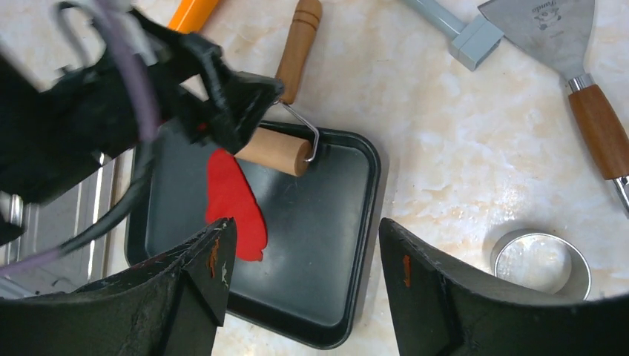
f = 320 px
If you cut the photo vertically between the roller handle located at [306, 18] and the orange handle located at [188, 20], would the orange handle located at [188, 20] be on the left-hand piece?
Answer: Yes
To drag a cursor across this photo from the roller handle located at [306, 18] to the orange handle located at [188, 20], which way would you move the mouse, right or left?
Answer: Left
